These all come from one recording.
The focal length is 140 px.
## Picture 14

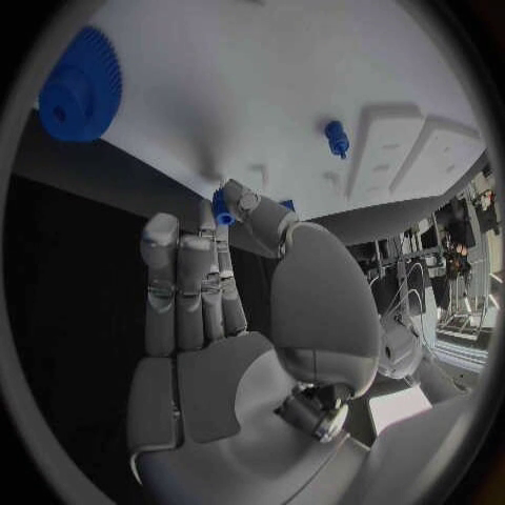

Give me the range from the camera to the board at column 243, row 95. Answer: 2.4 inches.
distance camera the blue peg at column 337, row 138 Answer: 2.7 inches.
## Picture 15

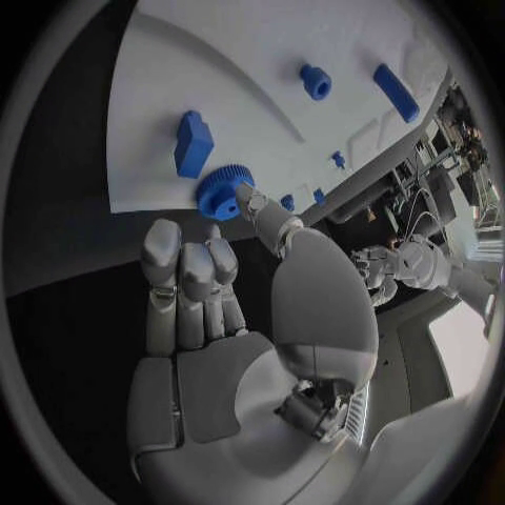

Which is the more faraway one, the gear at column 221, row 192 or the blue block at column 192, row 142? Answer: The gear.
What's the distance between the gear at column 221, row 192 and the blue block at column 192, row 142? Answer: 2.5 inches.
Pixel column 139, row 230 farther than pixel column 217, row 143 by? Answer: 1.7 inches.
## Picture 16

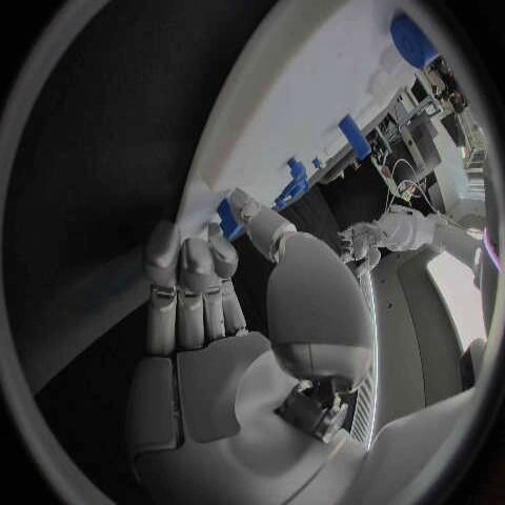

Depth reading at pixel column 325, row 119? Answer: 3.1 inches.
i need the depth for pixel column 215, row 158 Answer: 2.4 inches.
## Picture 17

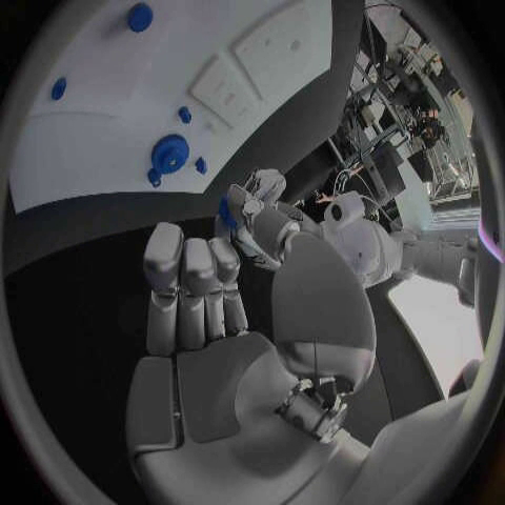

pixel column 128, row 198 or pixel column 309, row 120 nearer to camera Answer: Pixel column 128, row 198.
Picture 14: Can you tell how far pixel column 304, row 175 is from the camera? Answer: 5.1 inches.
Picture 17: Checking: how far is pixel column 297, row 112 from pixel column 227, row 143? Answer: 7.4 inches.
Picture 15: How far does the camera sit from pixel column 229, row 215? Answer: 5.7 inches.
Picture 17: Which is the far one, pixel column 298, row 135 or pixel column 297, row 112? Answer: Pixel column 298, row 135.
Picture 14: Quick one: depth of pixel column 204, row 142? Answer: 3.5 inches.
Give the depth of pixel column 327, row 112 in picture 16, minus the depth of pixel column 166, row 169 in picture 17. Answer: -4.6 inches.
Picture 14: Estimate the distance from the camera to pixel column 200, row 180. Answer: 5.0 inches.
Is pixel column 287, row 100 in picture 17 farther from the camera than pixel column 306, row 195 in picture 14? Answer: Yes.
